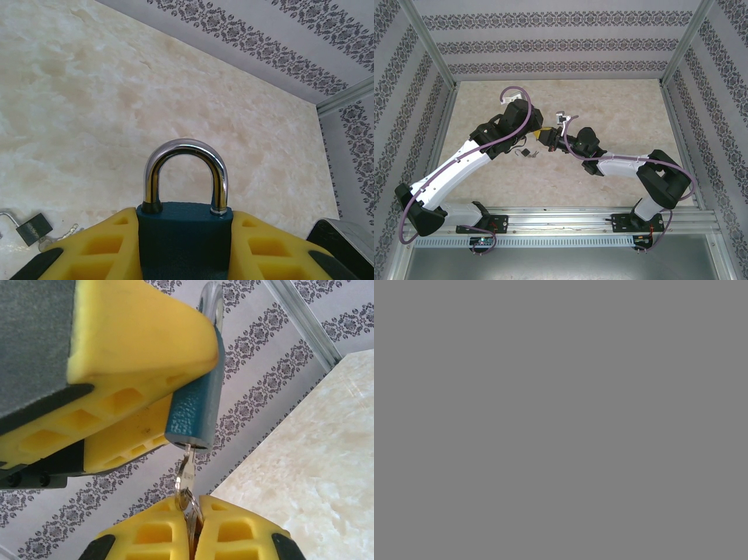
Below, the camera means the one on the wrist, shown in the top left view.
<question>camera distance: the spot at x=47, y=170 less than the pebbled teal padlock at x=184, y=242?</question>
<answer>No</answer>
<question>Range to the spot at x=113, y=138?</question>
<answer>Close to 398 mm.</answer>
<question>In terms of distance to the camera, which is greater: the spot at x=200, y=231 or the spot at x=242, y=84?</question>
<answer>That's the spot at x=242, y=84.</answer>
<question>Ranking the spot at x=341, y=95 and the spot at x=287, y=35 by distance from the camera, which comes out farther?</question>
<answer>The spot at x=341, y=95 lies farther out.</answer>
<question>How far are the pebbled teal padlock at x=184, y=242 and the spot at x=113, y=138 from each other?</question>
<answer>Somewhere around 343 mm.</answer>
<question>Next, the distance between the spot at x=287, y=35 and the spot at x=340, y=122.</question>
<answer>~374 mm</answer>
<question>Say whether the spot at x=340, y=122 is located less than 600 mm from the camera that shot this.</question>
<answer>No</answer>
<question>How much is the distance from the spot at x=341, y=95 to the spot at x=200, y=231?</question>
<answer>It's about 860 mm.</answer>
